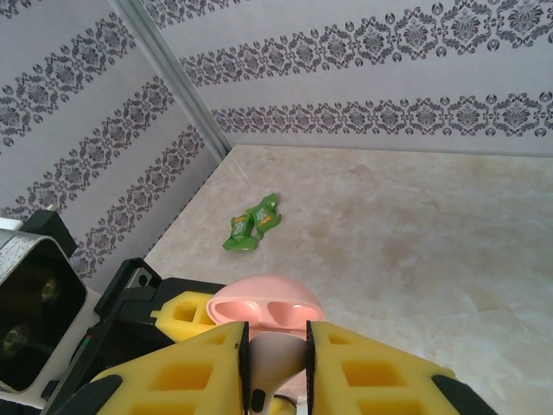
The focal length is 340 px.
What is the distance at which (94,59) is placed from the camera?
634 mm

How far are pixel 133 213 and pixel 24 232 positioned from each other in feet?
2.174

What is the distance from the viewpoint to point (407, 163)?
586 mm

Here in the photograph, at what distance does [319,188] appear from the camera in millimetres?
636

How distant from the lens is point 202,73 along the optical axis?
730mm

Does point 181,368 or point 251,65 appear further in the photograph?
point 251,65

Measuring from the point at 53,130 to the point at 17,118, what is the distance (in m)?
0.054

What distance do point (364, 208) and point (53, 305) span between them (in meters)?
0.491

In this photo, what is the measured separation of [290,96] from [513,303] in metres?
0.487

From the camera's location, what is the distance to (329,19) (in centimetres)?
49.7

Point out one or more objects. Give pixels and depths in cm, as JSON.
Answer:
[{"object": "metal post", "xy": [173, 65], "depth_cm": 73.8}, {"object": "marbled table", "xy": [415, 225], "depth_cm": 49.9}, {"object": "pink charging case", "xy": [270, 304], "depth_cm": 13.0}, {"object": "green wrapper", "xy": [249, 223], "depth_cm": 62.7}, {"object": "pale pink earbud", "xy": [262, 373], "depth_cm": 8.7}]

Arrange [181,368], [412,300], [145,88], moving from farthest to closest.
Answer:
[145,88]
[412,300]
[181,368]

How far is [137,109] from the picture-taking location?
71.6 centimetres

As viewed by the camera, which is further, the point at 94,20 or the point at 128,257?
the point at 128,257

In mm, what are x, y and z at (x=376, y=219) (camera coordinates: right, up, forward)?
(157, -13, 536)

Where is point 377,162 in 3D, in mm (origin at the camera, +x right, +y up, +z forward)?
(183, 88, 619)

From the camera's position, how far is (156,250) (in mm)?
715

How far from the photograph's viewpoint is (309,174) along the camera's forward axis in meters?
0.674
